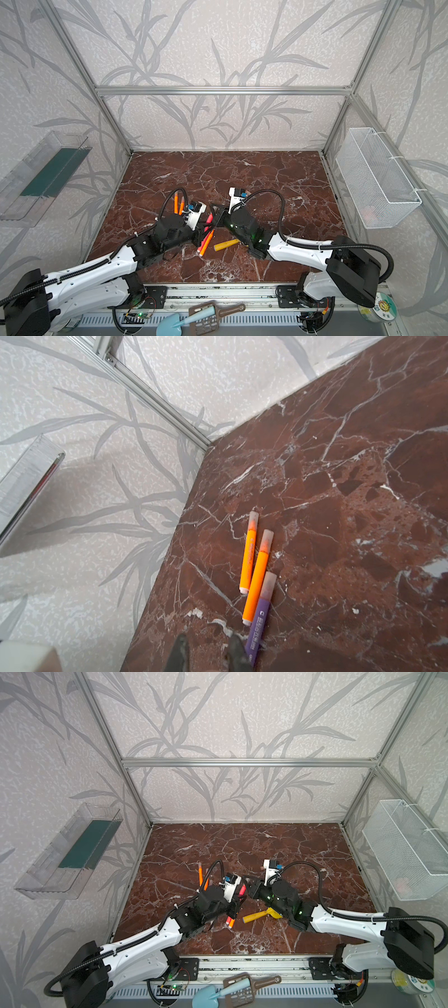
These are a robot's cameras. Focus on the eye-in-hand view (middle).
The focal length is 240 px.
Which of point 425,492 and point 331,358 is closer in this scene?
point 425,492

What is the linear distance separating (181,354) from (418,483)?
0.558m

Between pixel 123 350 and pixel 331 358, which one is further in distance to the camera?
pixel 123 350

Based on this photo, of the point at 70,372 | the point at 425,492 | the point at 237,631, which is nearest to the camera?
the point at 425,492

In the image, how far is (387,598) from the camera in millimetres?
240

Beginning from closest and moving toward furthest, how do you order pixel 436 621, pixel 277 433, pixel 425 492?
pixel 436 621
pixel 425 492
pixel 277 433

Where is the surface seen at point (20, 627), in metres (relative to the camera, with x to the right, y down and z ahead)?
(-0.440, 0.249, 0.476)

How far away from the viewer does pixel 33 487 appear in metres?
0.433

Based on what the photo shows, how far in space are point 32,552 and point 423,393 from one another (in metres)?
0.740

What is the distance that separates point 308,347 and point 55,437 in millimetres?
607

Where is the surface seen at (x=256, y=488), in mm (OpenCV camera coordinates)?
(62, -28, 480)

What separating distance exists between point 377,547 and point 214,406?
567 millimetres

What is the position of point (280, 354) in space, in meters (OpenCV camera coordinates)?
(0.119, -0.301, 0.537)

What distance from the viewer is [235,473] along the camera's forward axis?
0.570 meters

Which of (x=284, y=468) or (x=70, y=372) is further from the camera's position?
(x=70, y=372)

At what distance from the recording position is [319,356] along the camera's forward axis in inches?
20.29

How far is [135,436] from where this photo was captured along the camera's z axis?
69.6 centimetres

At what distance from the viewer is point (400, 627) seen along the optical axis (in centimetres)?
22.4

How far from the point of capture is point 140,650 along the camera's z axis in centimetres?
50.3

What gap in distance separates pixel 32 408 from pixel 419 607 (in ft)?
2.513

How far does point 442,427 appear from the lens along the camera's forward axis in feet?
0.933

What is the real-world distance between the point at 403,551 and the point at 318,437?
22.6cm

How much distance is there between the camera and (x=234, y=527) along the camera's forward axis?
46.8 cm
